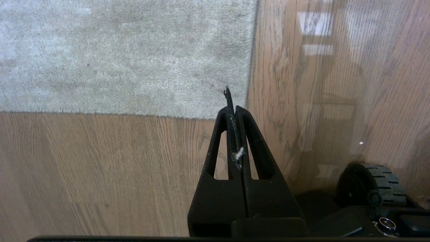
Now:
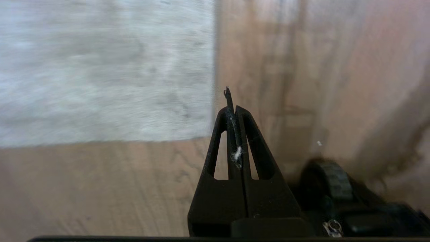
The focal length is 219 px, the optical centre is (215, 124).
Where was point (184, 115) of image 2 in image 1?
[218, 90]
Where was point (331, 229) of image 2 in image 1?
[383, 227]
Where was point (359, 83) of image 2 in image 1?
[408, 72]
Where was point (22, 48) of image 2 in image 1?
[84, 13]
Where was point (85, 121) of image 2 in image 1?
[123, 90]
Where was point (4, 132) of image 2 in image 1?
[52, 97]
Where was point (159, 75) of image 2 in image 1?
[199, 46]
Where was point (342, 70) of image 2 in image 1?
[388, 55]
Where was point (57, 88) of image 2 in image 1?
[105, 54]
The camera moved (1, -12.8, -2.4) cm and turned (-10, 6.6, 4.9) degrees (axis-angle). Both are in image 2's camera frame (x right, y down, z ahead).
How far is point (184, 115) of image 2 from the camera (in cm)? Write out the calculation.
Same point in image 1: (218, 90)
Lens distortion: small
Corrected for the turn = (218, 90) rotated by (10, -6.6, -4.9) degrees = (187, 50)
Shift in y = 50 - 115 = -65 px
Pixels from centre = 50 - 124 = -74 px
Depth = (focal length · move down - pixels from centre · move ahead) / shift = (219 · (-12.8) - (-74) · (-2.4)) / (-65) = (-2803.2 - 177.6) / (-65) = -2980.8 / (-65) = 45.9 cm
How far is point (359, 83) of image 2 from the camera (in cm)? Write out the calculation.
Same point in image 1: (408, 72)
Lens distortion: small
Corrected for the turn = (408, 72) rotated by (10, -6.6, -4.9) degrees = (371, 21)
Shift in y = 21 - 83 = -62 px
Pixels from centre = 21 - 124 = -103 px
Depth = (focal length · move down - pixels from centre · move ahead) / shift = (219 · (-12.8) - (-103) · (-2.4)) / (-62) = (-2803.2 - 247.2) / (-62) = -3050.4 / (-62) = 49.2 cm
